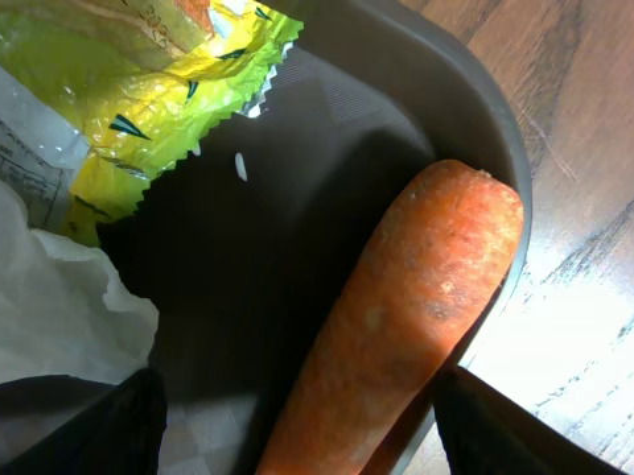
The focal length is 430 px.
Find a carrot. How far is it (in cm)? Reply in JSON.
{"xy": [437, 255], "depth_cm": 8.3}
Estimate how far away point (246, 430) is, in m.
0.12
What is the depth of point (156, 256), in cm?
10.8
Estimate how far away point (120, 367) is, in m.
0.09
